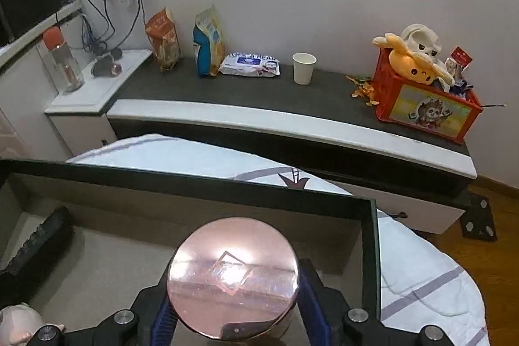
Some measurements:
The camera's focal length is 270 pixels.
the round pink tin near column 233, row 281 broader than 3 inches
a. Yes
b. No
b
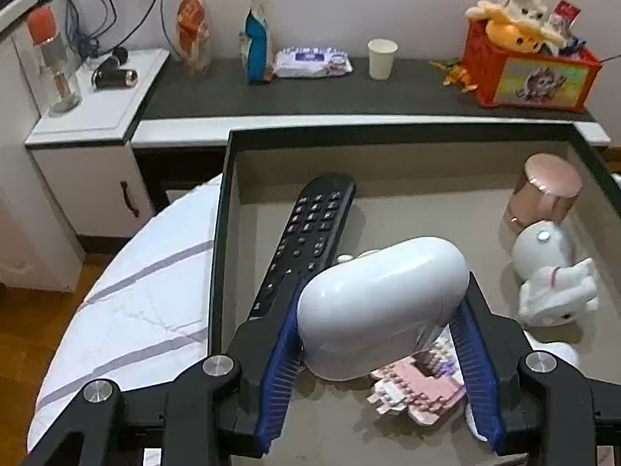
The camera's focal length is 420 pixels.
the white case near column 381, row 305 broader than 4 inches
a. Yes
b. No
b
